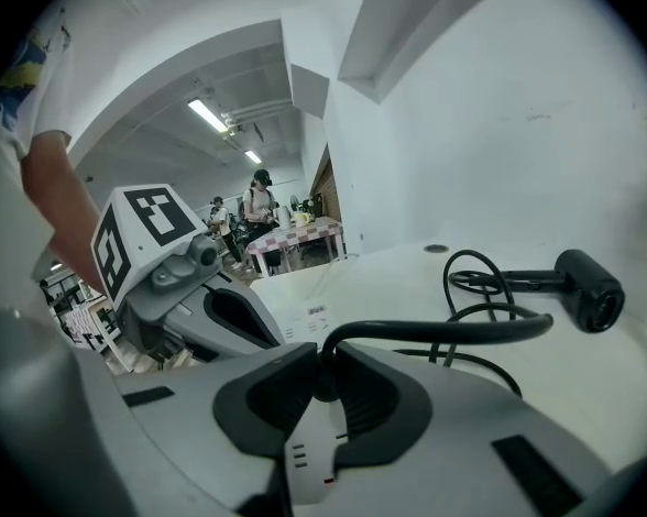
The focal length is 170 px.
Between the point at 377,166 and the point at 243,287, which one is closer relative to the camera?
the point at 243,287

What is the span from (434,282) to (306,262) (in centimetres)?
289.5

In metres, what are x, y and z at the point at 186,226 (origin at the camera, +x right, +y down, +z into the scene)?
(-0.124, -0.030, 0.126)

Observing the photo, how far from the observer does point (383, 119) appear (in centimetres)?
58.5

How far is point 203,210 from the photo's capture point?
4.27 meters

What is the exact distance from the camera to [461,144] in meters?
0.29

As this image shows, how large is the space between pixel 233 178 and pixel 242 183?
1.045 feet

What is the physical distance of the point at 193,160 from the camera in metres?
3.97

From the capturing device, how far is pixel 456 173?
346 millimetres

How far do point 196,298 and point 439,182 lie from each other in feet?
2.00

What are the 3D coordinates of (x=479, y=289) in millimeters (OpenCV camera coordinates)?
(234, 47, 191)

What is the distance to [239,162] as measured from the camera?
14.336ft

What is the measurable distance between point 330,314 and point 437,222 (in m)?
0.49

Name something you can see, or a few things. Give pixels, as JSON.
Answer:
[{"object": "black plug", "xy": [324, 385]}]

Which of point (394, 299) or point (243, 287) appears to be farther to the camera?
point (394, 299)

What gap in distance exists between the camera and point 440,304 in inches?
8.32

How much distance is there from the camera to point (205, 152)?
3757mm

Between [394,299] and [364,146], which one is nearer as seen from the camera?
[394,299]
